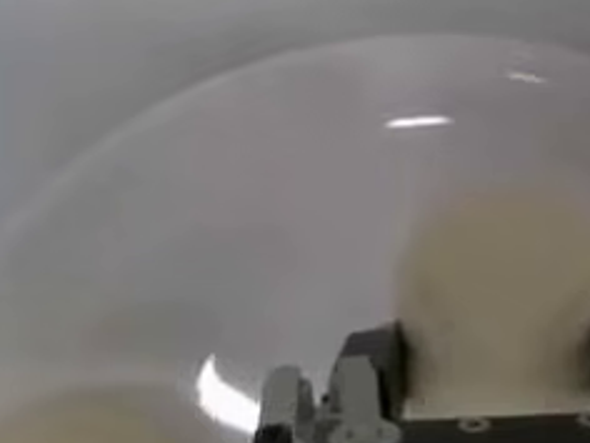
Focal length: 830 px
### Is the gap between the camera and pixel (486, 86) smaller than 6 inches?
no

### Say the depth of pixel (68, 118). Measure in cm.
approx. 26.0 centimeters

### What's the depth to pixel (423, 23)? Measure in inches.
approx. 9.8 inches

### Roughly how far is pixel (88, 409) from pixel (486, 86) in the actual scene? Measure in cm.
approx. 14.5 centimeters

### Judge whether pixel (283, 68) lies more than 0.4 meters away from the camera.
no

